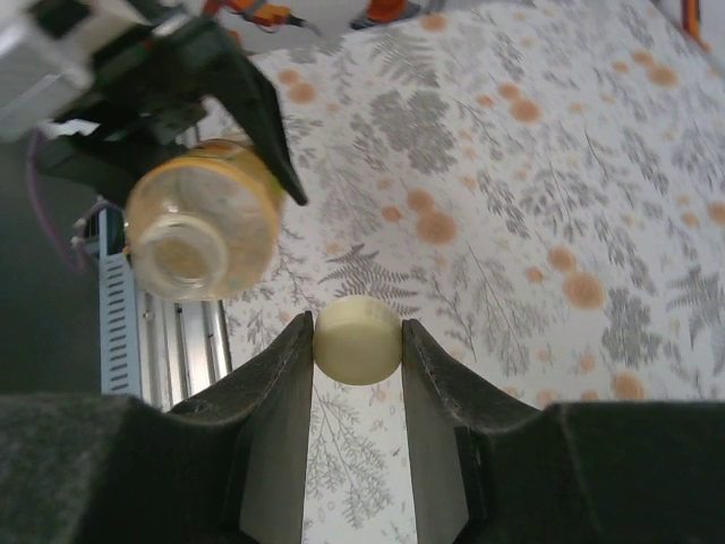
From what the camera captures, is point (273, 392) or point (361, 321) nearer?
point (273, 392)

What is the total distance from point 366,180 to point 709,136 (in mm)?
438

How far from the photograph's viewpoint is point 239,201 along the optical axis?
18.4cm

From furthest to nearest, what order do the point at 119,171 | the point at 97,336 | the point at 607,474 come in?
the point at 97,336 > the point at 119,171 > the point at 607,474

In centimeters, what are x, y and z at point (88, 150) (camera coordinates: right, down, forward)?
(-13.0, -5.7, 20.9)

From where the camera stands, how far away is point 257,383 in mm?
88

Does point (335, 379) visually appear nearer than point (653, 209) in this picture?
Yes

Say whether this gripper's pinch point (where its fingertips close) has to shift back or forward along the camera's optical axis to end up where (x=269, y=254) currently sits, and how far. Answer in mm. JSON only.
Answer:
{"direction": "forward", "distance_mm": 47}

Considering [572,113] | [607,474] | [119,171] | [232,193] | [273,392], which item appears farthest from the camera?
[572,113]

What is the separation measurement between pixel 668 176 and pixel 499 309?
28.3 cm

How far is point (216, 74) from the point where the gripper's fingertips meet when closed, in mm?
135

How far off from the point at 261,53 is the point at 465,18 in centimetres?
31.7

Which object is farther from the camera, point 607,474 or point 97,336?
point 97,336

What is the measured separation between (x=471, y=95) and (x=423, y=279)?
28.8 centimetres

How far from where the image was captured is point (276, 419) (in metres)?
0.082

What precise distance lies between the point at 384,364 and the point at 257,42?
2.378ft

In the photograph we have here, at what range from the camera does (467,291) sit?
0.481 meters

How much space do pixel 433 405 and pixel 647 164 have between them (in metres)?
0.591

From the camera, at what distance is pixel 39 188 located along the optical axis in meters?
0.575

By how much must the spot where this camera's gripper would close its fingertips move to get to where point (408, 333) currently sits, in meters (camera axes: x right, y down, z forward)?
(0.014, -0.001, -0.022)

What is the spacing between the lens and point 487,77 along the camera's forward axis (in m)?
0.622

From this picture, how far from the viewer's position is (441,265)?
19.56 inches

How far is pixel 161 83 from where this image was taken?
0.690ft

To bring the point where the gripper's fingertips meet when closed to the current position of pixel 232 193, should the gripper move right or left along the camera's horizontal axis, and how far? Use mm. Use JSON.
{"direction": "left", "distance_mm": 52}

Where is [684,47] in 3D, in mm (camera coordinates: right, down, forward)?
(458, -319, 631)

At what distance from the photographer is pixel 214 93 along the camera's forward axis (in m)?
0.209

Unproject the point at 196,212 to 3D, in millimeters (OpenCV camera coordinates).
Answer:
(-68, -23, 179)
